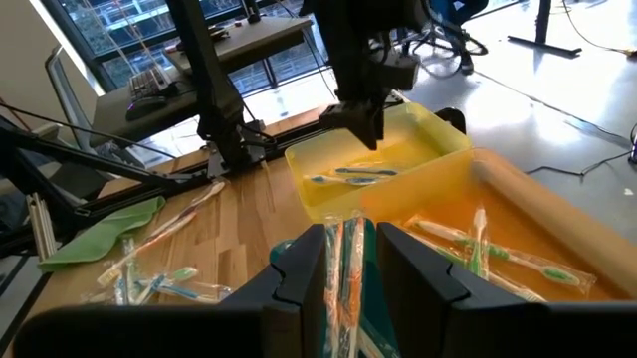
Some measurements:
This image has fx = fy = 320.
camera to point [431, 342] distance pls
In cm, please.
6.5 centimetres
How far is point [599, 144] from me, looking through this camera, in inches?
65.7 inches
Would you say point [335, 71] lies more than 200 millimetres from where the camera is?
yep
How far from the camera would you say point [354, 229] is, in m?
0.365 metres
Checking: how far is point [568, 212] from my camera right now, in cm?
34.0 centimetres
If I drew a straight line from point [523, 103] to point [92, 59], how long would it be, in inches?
147.1 inches
